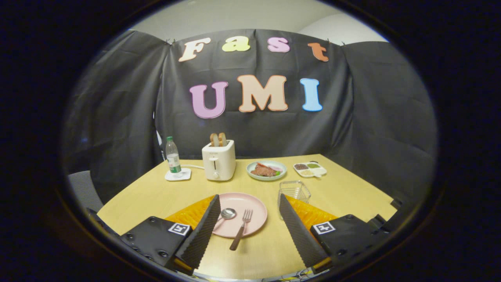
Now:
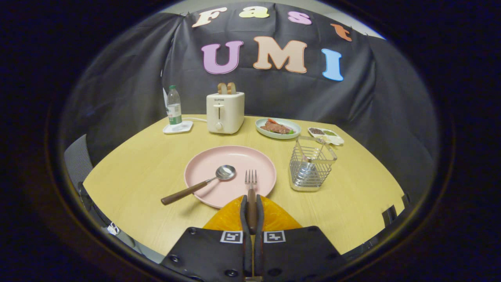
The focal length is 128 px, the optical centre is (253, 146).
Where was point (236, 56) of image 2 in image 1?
[223, 99]
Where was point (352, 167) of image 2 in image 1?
[335, 194]
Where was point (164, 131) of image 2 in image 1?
[166, 178]
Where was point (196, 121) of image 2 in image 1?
[193, 168]
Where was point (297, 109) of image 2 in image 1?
[282, 146]
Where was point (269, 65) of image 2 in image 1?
[253, 107]
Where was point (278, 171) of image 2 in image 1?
[268, 208]
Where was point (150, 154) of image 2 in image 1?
[159, 199]
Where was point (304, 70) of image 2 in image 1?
[285, 107]
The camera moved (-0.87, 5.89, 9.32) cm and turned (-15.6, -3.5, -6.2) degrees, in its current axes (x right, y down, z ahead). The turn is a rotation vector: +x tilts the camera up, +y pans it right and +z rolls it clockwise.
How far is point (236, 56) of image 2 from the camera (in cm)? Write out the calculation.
Match in image 1: (223, 99)
Lens distortion: too large to triangulate
Estimated depth ≈ 62.9 cm
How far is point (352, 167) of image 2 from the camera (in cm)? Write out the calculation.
Match in image 1: (335, 194)
Lens distortion: too large to triangulate
Estimated depth ≈ 33.2 cm
